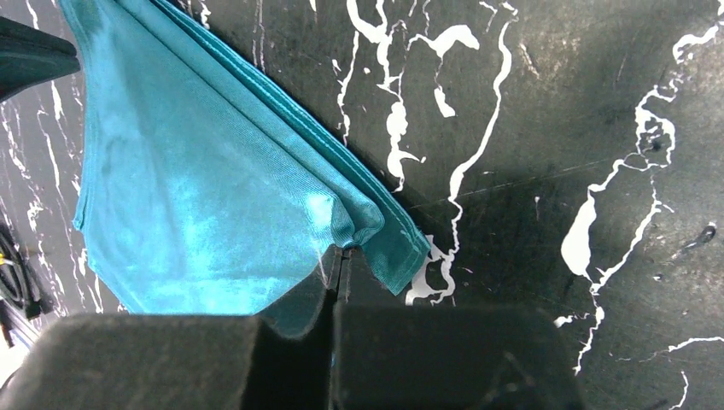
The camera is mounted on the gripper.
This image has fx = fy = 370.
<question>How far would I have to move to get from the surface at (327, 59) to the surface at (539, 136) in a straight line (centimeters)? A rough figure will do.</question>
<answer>9 centimetres</answer>
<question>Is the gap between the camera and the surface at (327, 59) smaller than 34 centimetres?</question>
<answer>yes</answer>
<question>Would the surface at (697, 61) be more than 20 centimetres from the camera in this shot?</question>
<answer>no</answer>
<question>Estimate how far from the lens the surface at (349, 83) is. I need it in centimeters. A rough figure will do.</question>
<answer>15 centimetres</answer>
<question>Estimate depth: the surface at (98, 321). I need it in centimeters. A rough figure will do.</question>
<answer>3 centimetres</answer>
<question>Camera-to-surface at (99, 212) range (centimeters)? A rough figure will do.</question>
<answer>30 centimetres</answer>
